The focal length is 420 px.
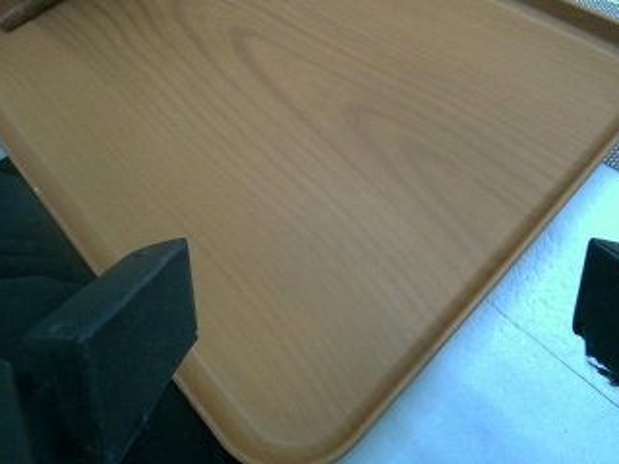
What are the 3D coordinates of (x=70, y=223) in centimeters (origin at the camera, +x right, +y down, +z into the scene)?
(-11.7, -0.4, 21.6)

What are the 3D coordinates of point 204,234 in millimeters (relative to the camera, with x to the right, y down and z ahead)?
(-49, 1, 202)

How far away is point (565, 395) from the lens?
14.5 centimetres

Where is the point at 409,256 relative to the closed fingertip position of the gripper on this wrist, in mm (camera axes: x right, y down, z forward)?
(24, 4, 66)

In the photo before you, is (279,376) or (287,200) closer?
(279,376)

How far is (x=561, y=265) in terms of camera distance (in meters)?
0.166

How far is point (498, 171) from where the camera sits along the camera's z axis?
0.187 m

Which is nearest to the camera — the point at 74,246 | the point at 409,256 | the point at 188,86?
the point at 409,256

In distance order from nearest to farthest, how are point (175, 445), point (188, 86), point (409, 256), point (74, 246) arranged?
1. point (175, 445)
2. point (409, 256)
3. point (74, 246)
4. point (188, 86)

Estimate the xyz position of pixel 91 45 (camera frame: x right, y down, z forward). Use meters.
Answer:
(-0.140, -0.121, 0.283)

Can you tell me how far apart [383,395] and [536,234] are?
0.088 m

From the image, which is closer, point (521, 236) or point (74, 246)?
point (521, 236)

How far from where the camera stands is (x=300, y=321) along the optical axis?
0.174 m

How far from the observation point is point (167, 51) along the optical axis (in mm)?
267

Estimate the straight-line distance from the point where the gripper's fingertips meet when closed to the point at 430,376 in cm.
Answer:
7.3

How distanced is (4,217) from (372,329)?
19.1cm

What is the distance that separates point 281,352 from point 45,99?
219 mm

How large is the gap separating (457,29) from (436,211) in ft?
0.386

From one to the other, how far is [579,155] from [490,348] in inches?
3.93

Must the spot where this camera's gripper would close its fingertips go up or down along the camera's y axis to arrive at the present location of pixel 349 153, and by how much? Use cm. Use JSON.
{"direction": "up", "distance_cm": 4.5}

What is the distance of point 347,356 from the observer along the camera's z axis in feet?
0.537

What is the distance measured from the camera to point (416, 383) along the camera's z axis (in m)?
0.157

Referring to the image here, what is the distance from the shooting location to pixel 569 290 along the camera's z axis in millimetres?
161

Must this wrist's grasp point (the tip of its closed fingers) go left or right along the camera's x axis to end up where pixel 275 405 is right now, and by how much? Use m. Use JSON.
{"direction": "left", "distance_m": 0.031}

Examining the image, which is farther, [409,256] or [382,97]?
[382,97]

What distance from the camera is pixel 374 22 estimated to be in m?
0.245

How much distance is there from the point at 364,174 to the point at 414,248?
45mm
